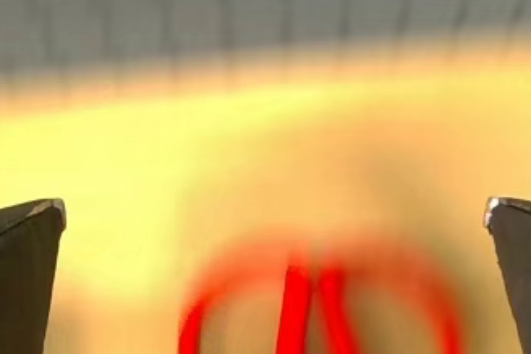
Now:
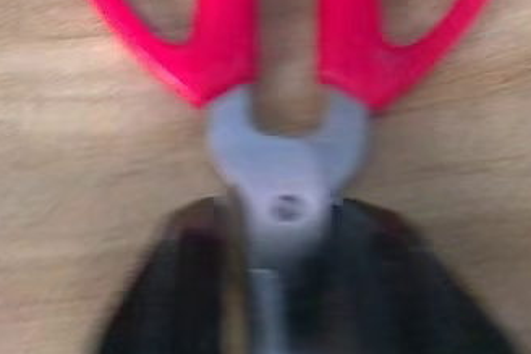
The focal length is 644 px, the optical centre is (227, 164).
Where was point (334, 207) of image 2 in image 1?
out of view
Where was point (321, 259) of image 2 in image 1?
out of view
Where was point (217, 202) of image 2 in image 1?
out of view
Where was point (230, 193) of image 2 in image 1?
out of view
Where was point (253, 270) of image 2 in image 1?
out of view
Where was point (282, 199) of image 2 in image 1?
out of view
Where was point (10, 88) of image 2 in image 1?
out of view
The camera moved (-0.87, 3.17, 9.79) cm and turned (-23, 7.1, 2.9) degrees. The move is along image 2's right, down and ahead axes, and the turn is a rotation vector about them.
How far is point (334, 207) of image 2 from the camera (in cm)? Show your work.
In image 1: out of view, so can't triangulate
Estimated depth ≈ 10.1 cm
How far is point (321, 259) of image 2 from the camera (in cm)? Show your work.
In image 1: out of view, so can't triangulate
Estimated depth ≈ 10.0 cm
